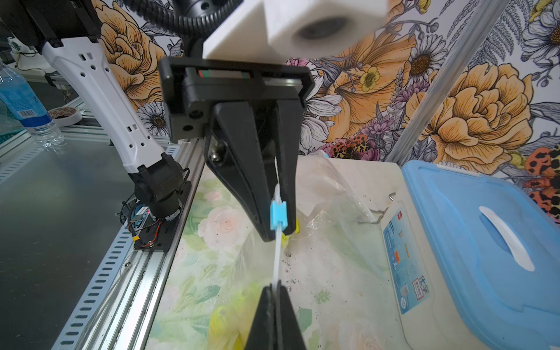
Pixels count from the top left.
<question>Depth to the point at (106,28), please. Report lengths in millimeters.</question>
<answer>495 mm</answer>
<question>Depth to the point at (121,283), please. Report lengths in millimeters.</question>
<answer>370 mm</answer>
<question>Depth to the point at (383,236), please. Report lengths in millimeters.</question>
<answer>497 mm</answer>
